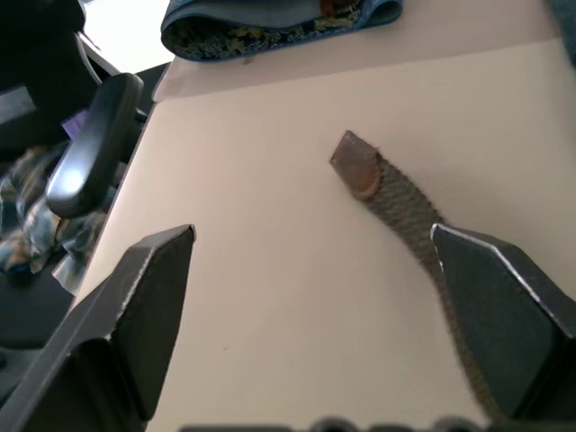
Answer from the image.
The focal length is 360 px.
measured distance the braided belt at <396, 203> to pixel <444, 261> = 10.4 cm
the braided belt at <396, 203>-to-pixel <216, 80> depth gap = 13.7 cm
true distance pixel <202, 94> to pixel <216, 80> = 1.9 cm
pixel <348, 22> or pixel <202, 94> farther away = pixel <202, 94>
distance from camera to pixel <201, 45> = 33.0 cm
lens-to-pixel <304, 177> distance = 23.9 cm
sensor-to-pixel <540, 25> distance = 21.3 cm
